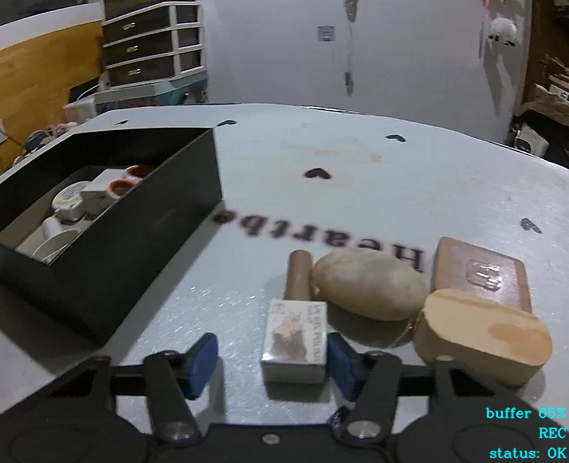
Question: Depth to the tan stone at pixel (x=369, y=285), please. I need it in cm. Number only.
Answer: 16.3

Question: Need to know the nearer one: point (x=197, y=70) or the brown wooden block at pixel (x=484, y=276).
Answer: brown wooden block at pixel (x=484, y=276)

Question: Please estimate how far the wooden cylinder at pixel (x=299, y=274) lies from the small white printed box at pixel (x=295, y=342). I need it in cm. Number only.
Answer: 5.3

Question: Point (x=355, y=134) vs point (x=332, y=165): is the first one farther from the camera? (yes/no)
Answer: yes

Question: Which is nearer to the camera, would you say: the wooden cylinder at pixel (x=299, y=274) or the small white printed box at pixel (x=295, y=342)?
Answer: small white printed box

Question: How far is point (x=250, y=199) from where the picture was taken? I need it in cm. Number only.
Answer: 28.6

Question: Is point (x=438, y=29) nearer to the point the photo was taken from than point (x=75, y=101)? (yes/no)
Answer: yes

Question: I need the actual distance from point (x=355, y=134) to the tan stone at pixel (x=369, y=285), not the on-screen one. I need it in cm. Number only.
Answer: 30.9

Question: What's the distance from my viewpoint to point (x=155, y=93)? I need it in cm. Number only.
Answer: 90.2

